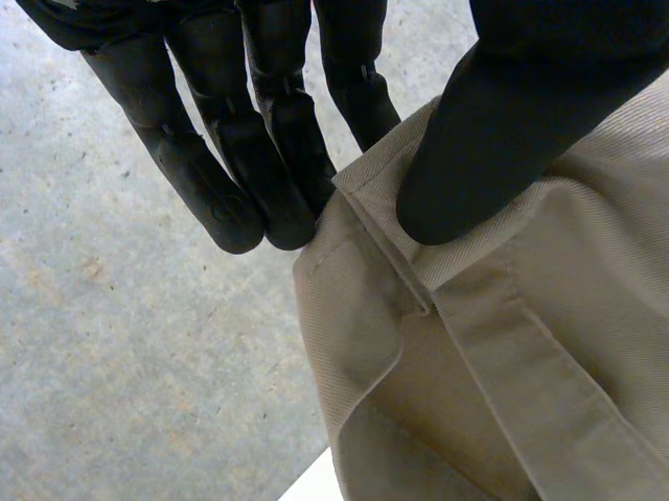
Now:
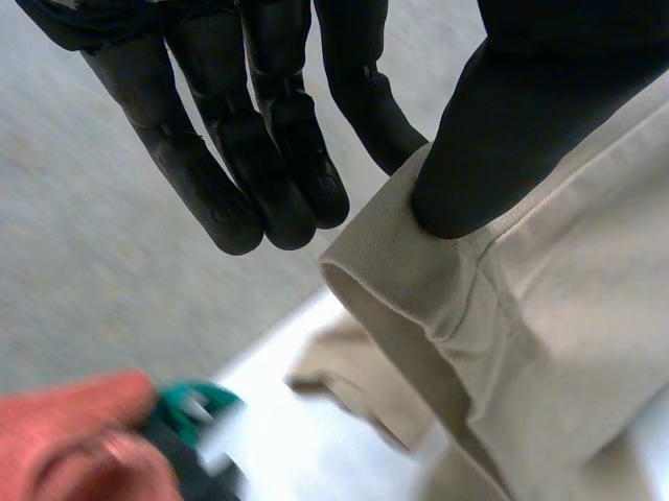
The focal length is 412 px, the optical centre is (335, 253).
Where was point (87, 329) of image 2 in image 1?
[160, 442]
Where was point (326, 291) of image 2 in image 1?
hidden
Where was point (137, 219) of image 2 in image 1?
[202, 323]
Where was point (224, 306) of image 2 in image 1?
[294, 402]
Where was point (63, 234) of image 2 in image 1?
[133, 347]
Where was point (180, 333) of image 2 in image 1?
[252, 437]
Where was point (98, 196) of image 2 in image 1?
[164, 305]
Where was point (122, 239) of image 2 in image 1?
[189, 345]
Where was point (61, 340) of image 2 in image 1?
[135, 457]
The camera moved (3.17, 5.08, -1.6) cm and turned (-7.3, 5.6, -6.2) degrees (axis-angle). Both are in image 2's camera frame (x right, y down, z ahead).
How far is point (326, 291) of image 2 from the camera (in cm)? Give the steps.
Same point in image 1: hidden, so can't triangulate
Depth by eye: about 70.6 cm
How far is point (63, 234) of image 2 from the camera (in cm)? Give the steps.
Same point in image 1: (133, 347)
Lens distortion: small
Without the rotation = (133, 347) rotated by (7.3, -5.6, 6.2) degrees = (78, 272)
Shift in y = 272 - 234 = 38 px
Pixels from centre = 272 - 253 = 19 px
Depth = (focal length * move down - pixels from centre * move ahead) / shift = (412 * 5.08 - 19 * (-1.6)) / 38 = (2092.96 - (-30.4)) / 38 = 2123.36 / 38 = 55.9 cm
